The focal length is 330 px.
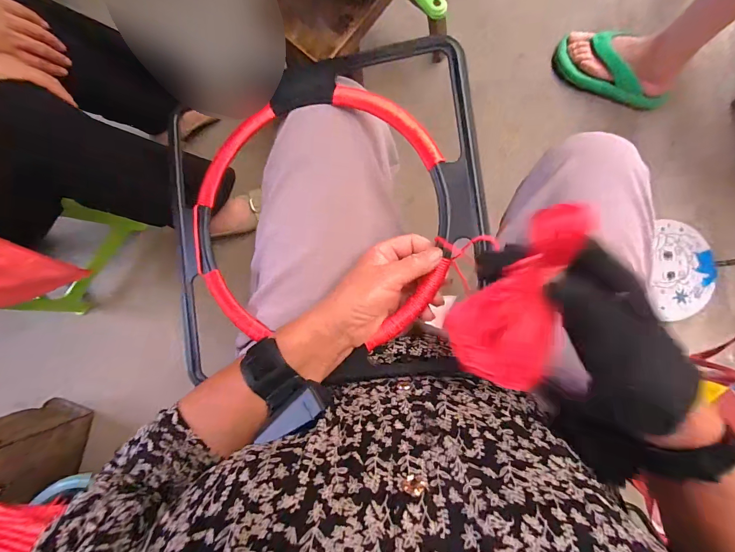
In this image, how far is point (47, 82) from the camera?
0.482 metres

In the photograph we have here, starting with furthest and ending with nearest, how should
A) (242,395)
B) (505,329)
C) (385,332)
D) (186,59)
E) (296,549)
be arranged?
(186,59), (385,332), (242,395), (505,329), (296,549)

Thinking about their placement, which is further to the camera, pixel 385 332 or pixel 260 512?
pixel 385 332

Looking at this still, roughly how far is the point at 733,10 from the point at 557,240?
2.556 feet

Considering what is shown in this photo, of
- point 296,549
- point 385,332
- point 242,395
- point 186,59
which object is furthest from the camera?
point 186,59

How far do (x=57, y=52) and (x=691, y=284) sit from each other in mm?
1256

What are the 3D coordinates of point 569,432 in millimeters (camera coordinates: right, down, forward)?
(188, 145, 307)

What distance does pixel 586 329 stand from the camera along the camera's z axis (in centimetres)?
26.7

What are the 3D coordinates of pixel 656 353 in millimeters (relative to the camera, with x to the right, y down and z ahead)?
(203, 55, 233)

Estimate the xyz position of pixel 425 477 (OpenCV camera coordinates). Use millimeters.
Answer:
(34, 118, 194)

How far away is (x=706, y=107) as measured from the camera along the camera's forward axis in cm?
75.4

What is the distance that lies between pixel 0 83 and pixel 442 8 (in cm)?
58.6

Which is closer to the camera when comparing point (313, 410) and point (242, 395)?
point (313, 410)

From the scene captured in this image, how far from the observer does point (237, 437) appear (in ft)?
0.892

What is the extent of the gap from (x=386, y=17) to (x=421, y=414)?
36.26 inches

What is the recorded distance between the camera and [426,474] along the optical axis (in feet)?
0.643

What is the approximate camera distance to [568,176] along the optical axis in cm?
36.5

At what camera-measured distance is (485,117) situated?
87.9 cm

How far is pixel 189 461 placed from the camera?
262 mm

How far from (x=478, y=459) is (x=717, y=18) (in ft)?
2.961

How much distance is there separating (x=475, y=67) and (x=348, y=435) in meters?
0.922

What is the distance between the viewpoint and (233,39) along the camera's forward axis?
19.59 inches

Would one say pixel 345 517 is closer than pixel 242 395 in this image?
Yes
